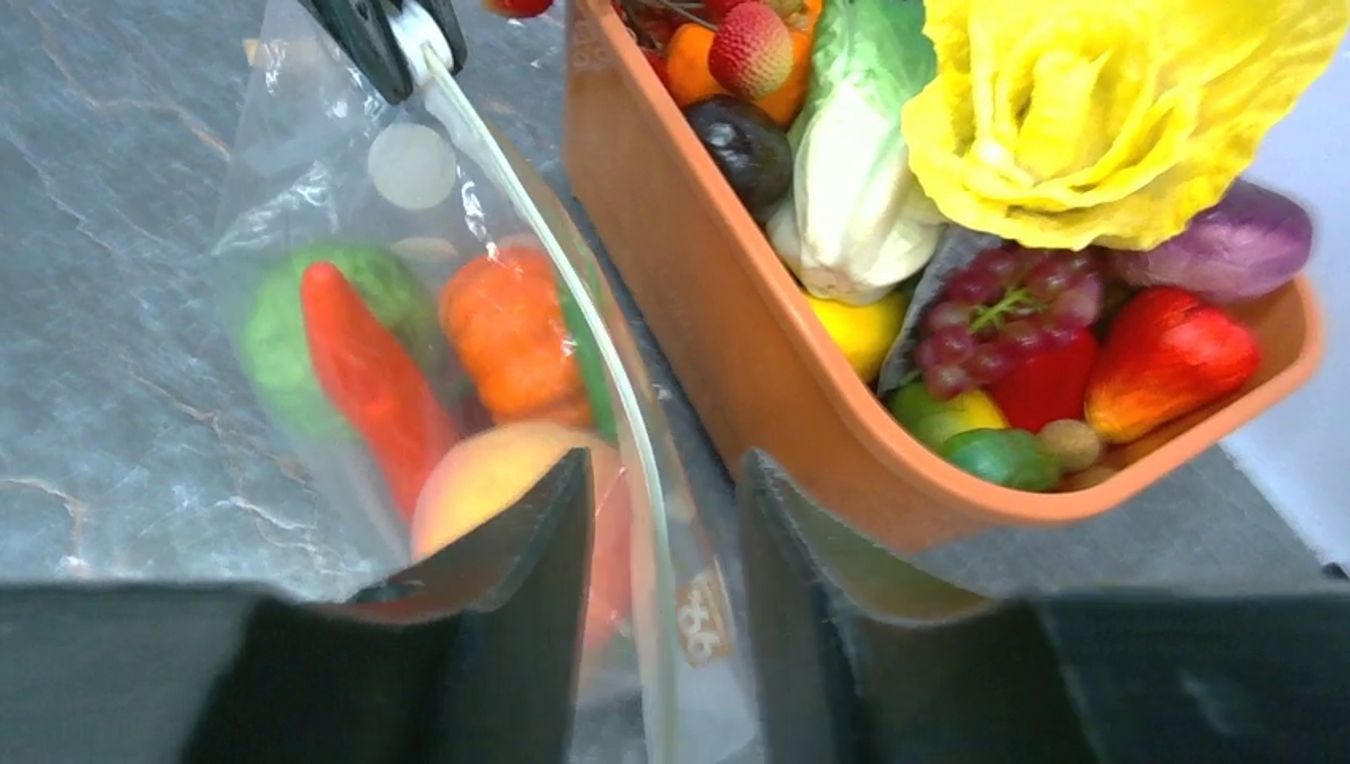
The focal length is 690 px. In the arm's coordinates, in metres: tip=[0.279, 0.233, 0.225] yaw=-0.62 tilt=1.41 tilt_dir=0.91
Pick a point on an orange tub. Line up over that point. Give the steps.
Orange tub: pixel (780, 398)
Going straight down, the gripper lands at: (564, 634)
Error right in the picture ≈ 0.070 m
Error up in the picture ≈ 0.076 m
Picture right, in the arm's axes = (cos(yaw), sin(yaw)) = (cos(-0.62), sin(-0.62)) = (0.814, -0.581)
Picture up, in the arm's axes = (-sin(yaw), cos(yaw)) = (0.581, 0.814)
Move = error right * picture right + error up * picture up = 0.070 * (0.814, -0.581) + 0.076 * (0.581, 0.814) = (0.101, 0.021) m
Target = tip + move = (0.279, 0.233) + (0.101, 0.021) = (0.380, 0.254) m
Length of the move = sqrt(0.101^2 + 0.021^2) = 0.103 m
Lined up already (within 0.02 m)? 0.103 >= 0.02, so no
